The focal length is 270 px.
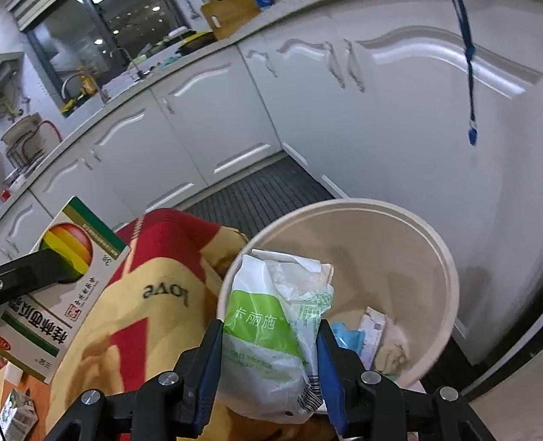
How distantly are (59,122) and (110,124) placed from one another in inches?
31.22

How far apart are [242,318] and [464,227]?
15.49 inches

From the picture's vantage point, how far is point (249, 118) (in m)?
1.328

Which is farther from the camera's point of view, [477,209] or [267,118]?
[267,118]

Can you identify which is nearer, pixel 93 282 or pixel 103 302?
pixel 93 282

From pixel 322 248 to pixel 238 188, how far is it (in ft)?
3.593

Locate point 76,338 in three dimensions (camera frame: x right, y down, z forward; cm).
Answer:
(-24.1, 13.5, 24.0)

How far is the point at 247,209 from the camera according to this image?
1256 millimetres

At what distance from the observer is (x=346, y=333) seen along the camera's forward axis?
15.98 inches

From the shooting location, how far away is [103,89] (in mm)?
1350

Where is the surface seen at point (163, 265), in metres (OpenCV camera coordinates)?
(-0.123, 0.048, 0.283)

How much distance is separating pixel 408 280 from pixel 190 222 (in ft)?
1.133

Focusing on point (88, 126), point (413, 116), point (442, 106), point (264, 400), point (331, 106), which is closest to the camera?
point (264, 400)

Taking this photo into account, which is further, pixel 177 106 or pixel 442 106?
pixel 177 106

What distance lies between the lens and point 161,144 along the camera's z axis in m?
1.257

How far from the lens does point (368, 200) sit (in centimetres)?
33.7

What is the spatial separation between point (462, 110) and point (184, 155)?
1.302m

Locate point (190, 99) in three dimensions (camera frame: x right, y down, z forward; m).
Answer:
(-0.388, -0.610, 1.183)

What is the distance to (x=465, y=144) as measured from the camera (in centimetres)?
26.9

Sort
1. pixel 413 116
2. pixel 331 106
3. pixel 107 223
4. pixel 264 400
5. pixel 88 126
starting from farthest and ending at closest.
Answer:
1. pixel 107 223
2. pixel 88 126
3. pixel 331 106
4. pixel 413 116
5. pixel 264 400

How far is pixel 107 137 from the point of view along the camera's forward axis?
113.1 centimetres

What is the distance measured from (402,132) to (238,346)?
43.6 centimetres

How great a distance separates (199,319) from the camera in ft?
0.859
